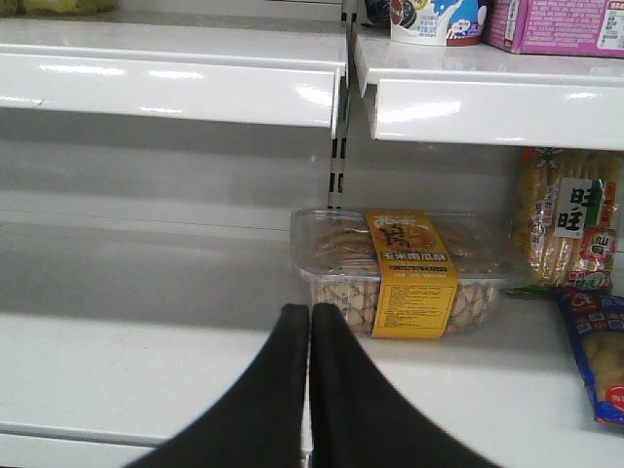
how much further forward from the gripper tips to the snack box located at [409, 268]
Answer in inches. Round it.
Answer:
12
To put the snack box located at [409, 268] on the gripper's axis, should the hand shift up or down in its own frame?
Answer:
down
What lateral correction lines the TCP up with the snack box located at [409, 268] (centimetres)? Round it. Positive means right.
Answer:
+10
